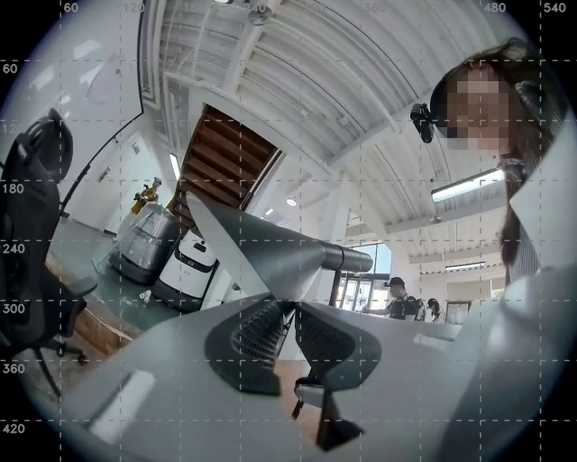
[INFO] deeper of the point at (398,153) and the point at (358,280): the point at (358,280)
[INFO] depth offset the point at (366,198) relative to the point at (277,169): 59 centimetres
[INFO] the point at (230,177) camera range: 216 centimetres
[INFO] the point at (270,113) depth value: 141 centimetres
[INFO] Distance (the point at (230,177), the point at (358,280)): 760 centimetres
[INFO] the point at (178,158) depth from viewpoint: 254 centimetres
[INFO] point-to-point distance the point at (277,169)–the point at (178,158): 279 centimetres
